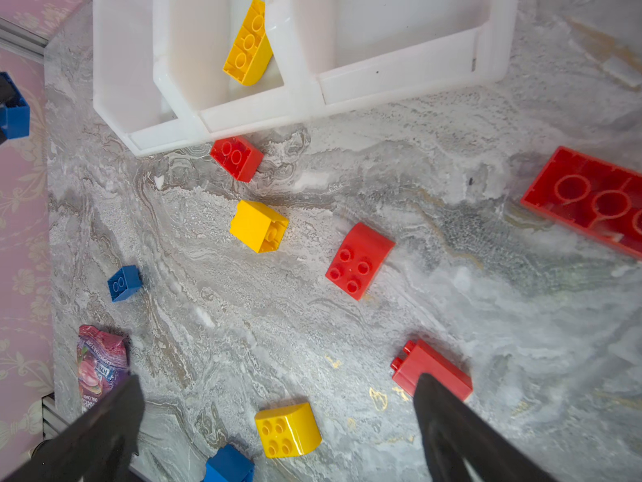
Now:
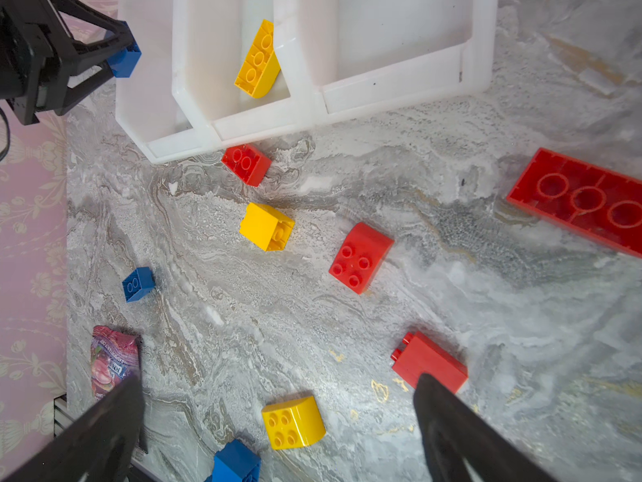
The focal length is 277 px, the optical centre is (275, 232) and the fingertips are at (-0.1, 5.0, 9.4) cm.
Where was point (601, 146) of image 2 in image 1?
[624, 144]
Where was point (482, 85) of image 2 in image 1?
[498, 75]
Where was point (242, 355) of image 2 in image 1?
[234, 359]
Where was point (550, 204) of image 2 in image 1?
[566, 208]
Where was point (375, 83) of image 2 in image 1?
[378, 71]
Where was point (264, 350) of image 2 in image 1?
[257, 354]
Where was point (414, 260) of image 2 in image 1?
[417, 264]
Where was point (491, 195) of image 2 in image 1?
[501, 196]
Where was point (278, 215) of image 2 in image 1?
[271, 214]
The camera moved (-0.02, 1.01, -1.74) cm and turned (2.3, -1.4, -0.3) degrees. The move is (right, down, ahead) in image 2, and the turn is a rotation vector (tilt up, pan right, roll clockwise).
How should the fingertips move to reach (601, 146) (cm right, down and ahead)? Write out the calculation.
In image 1: (624, 144)
Lens distortion: small
Without the rotation = (624, 144) rotated by (-2.3, 1.4, 0.3) degrees = (638, 155)
Disparity in x = 638 - 601 = 37 px
Pixels from centre = 638 - 275 = 363 px
Depth = (focal length · move right - pixels from centre · move ahead) / disparity = (277 · (-0.02) - 363 · (-1.74)) / 37 = (-5.54 - (-631.62)) / 37 = 626.08 / 37 = 16.9 cm
Right of the camera ≈ 19.9 cm
Down from the camera ≈ -4.9 cm
From the fingertips = (right, down, depth) - fingertips = (19.9, -4.9, 16.9) - (-0.1, 5.0, 9.4) = (20.0, -9.9, 7.5) cm
Would closing now pinch that exact spot? no
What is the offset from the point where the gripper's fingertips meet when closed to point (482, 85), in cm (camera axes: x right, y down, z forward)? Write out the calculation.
In image 1: (498, 75)
Lens distortion: small
Without the rotation = (498, 75) rotated by (-2.3, 1.4, 0.3) degrees = (505, 88)
Disparity in x = 505 - 482 = 23 px
Pixels from centre = 505 - 275 = 230 px
Depth = (focal length · move right - pixels from centre · move ahead) / disparity = (277 · (-0.02) - 230 · (-1.74)) / 23 = (-5.54 - (-400.2)) / 23 = 394.66 / 23 = 17.2 cm
Right of the camera ≈ 12.9 cm
Down from the camera ≈ -8.5 cm
From the fingertips = (right, down, depth) - fingertips = (12.9, -8.5, 17.2) - (-0.1, 5.0, 9.4) = (13.0, -13.5, 7.8) cm
Would closing now pinch that exact spot? no
